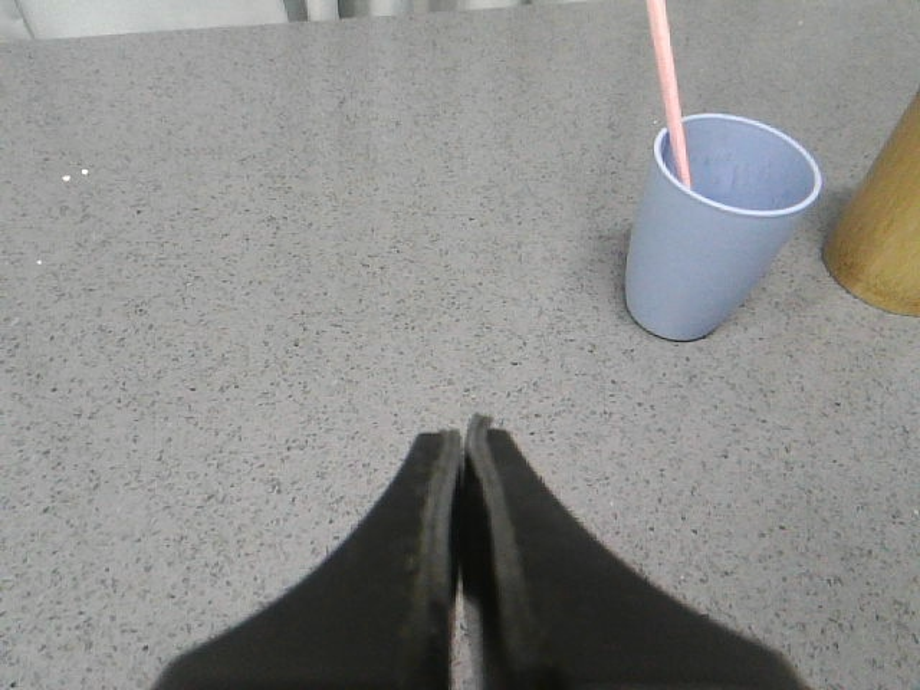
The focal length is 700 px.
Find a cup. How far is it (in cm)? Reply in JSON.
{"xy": [705, 243], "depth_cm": 32.8}
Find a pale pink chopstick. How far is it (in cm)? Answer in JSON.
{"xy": [682, 171], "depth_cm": 35.4}
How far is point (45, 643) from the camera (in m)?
0.271
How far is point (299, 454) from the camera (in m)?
0.333
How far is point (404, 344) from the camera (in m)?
0.382
